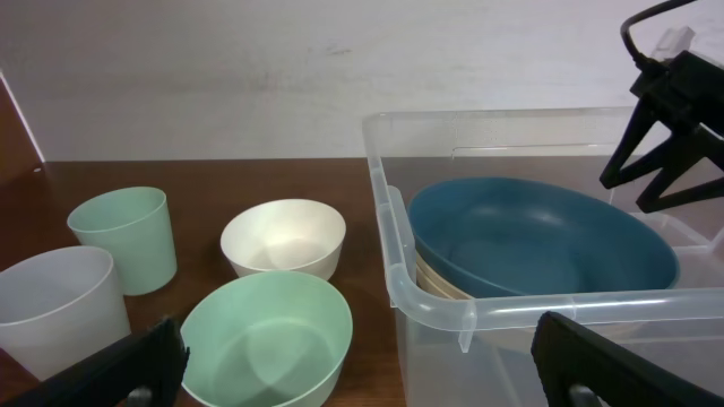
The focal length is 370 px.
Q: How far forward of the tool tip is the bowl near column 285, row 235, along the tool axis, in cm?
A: Around 27.6 cm.
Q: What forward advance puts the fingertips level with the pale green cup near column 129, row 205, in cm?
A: Around 24.6 cm.
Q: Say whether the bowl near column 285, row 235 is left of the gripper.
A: Yep.
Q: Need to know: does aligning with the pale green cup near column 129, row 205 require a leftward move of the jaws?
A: Yep.
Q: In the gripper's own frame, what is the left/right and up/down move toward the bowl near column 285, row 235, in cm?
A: Left: 8.5 cm / down: 13.6 cm.
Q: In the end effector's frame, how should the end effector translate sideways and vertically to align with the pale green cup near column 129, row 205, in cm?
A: Left: 22.7 cm / down: 8.4 cm.
